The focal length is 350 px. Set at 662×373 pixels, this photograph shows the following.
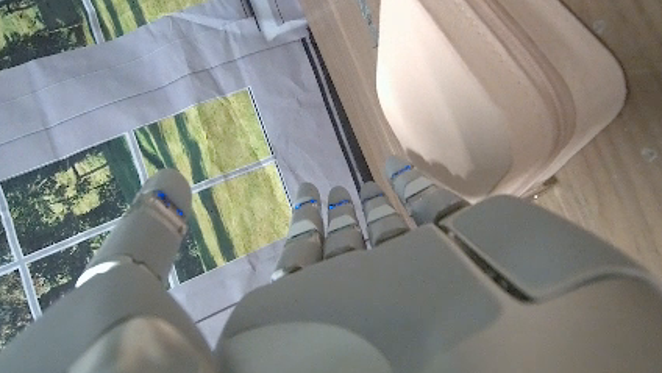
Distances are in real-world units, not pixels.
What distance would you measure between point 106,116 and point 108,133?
0.076ft

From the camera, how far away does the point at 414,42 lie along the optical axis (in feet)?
0.429

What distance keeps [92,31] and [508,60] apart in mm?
588

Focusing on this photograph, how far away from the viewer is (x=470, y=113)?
0.118m

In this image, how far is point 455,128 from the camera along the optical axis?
0.426 ft

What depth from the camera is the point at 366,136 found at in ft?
1.533

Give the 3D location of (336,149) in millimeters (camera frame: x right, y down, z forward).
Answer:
(8, -52, 518)

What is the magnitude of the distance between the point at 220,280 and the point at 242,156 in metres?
0.161

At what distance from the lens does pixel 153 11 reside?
1.664ft

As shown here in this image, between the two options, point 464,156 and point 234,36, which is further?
point 234,36

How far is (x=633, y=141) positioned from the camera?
0.115m

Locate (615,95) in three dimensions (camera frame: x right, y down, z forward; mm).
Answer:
(88, -26, 108)

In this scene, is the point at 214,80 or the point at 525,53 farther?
the point at 214,80

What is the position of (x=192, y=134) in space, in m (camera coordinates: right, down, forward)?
(-0.199, -0.069, 0.498)

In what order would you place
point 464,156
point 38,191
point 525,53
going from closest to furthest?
point 525,53 < point 464,156 < point 38,191

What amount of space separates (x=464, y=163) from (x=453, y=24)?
4.7cm

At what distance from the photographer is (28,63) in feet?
1.594

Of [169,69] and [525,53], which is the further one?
[169,69]

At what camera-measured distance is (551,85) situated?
10.5 cm

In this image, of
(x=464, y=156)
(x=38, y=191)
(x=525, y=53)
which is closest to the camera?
(x=525, y=53)

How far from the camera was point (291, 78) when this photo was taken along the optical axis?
51.7 centimetres

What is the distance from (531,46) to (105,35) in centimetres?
57.9

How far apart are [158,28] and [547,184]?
0.538 meters
